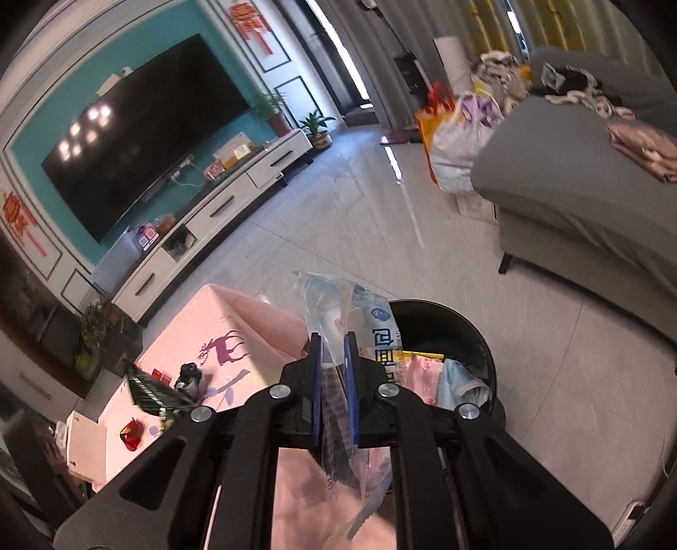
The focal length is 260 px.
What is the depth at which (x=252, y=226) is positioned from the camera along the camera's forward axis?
6.014 feet

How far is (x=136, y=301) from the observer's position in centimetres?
156.5

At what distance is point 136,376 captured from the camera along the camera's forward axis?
0.157 meters

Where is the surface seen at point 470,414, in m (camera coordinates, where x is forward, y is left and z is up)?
(0.064, -0.041, -0.042)

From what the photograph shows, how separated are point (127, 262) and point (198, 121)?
4.087 feet

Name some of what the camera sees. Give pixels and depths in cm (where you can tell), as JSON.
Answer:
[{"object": "grey sofa", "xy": [593, 191]}, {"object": "black bin", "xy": [466, 334], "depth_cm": 26.4}]

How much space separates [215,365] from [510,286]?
801 mm

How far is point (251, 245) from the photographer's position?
5.312 feet

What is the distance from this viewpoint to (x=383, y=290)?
0.901m

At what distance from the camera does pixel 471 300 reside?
2.344 ft

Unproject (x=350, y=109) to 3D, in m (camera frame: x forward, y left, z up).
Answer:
(2.413, -0.157, 1.785)

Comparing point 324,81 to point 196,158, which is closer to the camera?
point 196,158

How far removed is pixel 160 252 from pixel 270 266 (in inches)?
38.75

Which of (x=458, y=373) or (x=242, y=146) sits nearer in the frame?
(x=458, y=373)

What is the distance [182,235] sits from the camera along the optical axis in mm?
1715

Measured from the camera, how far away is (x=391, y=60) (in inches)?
56.24

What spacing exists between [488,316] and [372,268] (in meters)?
0.479

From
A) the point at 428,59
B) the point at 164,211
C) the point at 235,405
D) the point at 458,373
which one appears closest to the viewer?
the point at 458,373
